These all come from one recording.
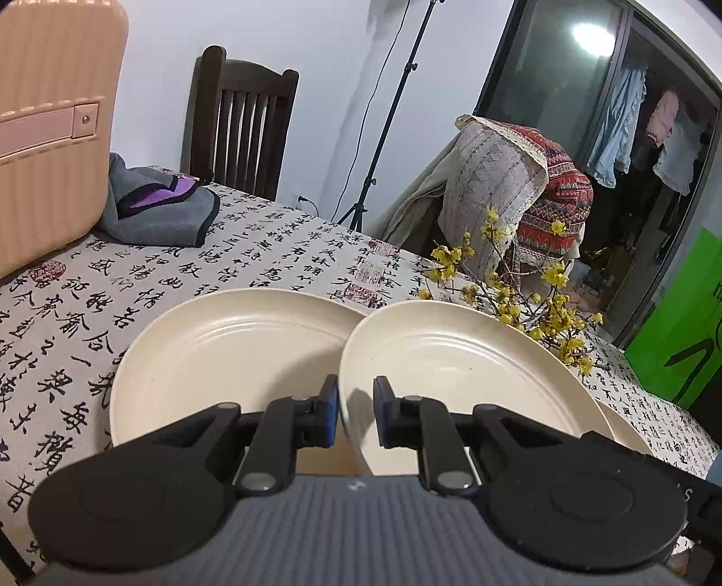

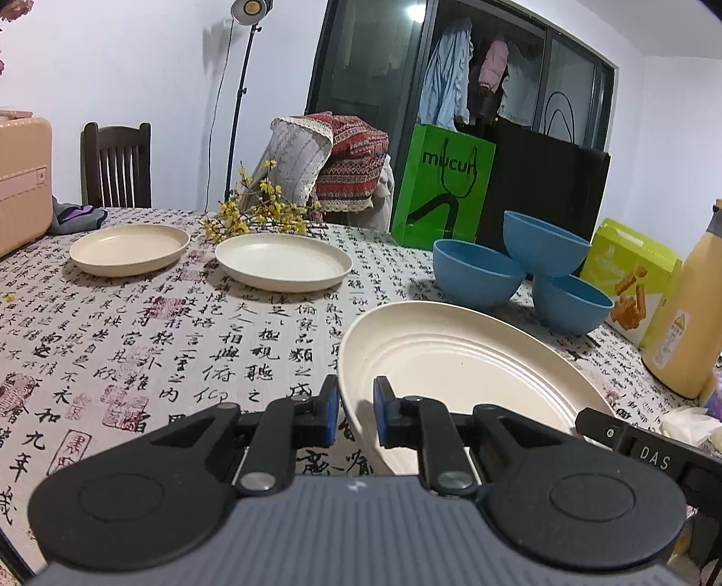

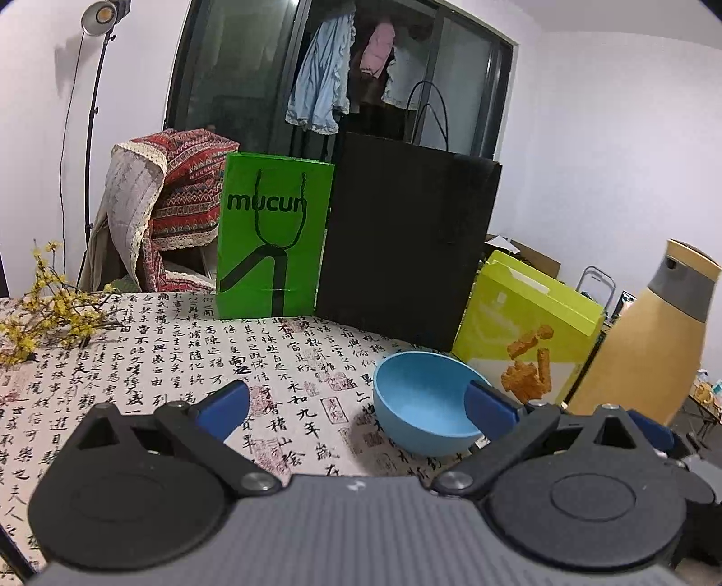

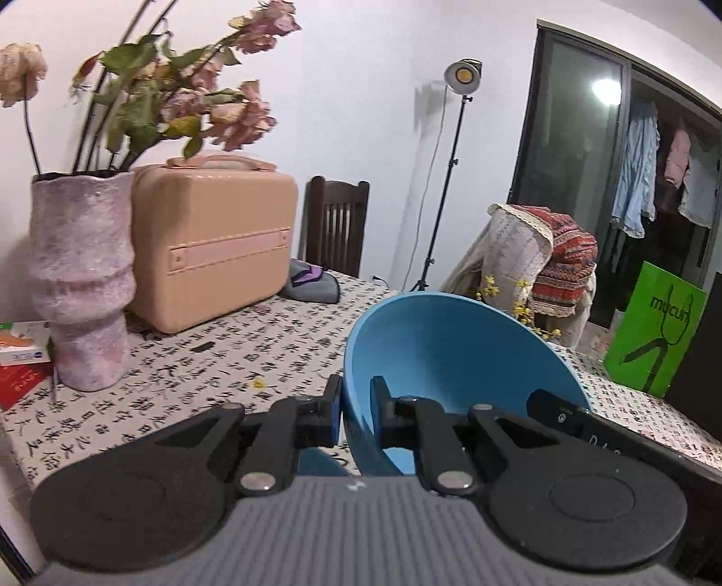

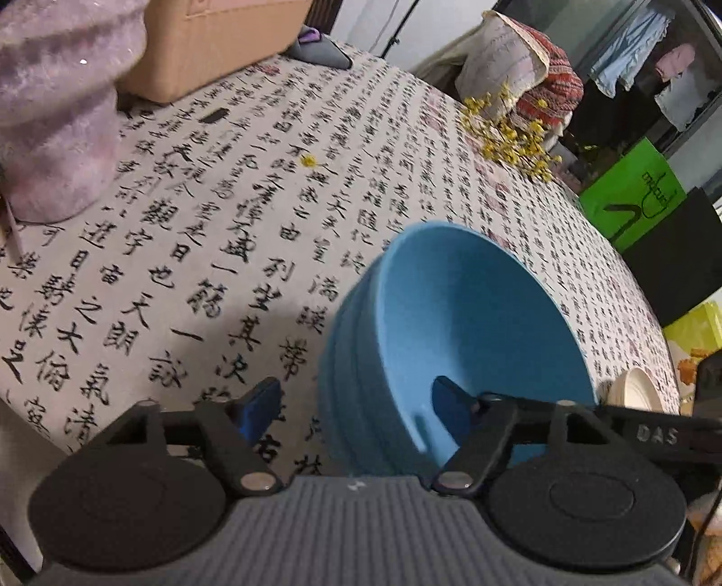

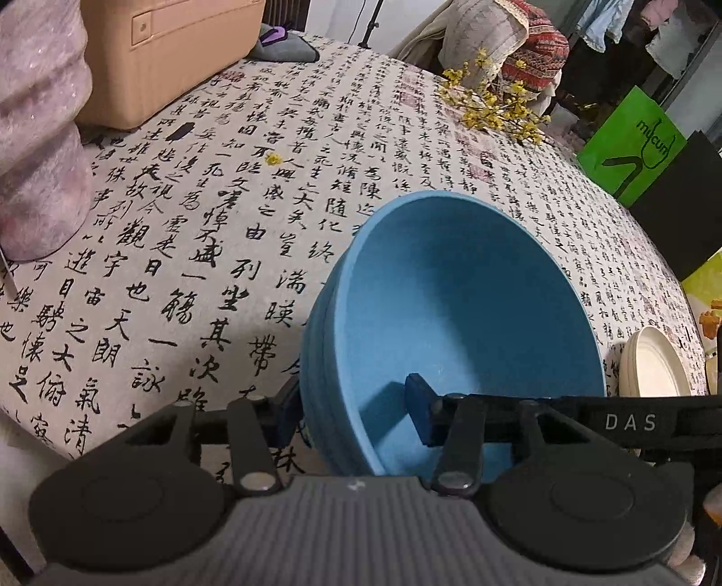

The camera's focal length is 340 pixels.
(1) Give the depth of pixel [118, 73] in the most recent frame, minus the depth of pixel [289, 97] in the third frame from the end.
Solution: -55.7 cm
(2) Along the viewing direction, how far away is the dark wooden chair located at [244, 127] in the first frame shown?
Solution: 69.2 cm
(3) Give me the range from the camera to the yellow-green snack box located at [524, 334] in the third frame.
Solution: 46.1 cm
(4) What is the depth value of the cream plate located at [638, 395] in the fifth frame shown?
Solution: 36.6 cm
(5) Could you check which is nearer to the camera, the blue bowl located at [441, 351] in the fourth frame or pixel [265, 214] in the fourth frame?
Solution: The blue bowl located at [441, 351] in the fourth frame
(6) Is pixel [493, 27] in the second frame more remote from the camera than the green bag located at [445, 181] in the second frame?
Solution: Yep
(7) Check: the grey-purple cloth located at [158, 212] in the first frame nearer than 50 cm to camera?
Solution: Yep
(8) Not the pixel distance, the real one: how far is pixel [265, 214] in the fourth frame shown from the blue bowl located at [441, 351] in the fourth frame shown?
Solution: 42.5 cm
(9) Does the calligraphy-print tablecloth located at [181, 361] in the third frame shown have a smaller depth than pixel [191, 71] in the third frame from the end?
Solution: Nope
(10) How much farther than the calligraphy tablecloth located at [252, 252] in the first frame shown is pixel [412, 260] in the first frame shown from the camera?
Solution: 12.0 cm
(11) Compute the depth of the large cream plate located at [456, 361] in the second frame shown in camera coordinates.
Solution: 22.4 cm
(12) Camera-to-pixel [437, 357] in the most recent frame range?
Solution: 18.2 cm
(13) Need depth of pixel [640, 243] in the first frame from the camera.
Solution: 281.4 cm
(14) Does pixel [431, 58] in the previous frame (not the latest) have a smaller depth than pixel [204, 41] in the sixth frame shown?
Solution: Nope
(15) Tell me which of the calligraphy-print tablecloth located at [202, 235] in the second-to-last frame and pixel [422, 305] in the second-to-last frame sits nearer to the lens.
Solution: Pixel [422, 305] in the second-to-last frame
